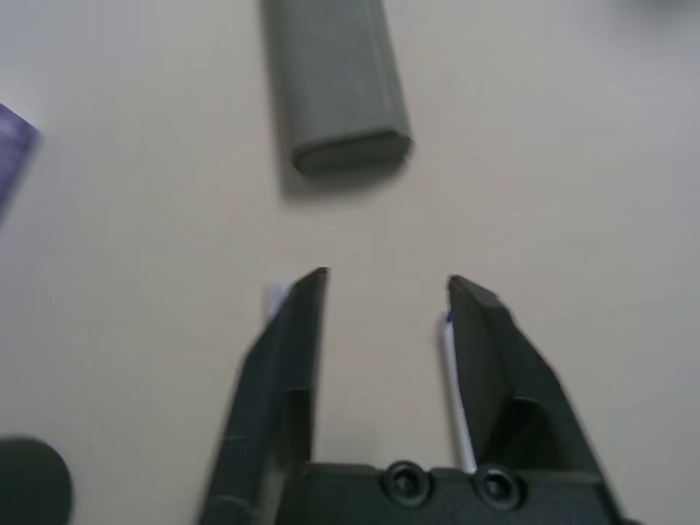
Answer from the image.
the spot at (663, 171) depth from viewpoint = 22.2cm
depth to the spot at (588, 107) = 23.7cm
depth reading for the spot at (558, 177) = 22.6cm
how much farther the spot at (438, 308) is than the spot at (420, 488) = 15.1cm
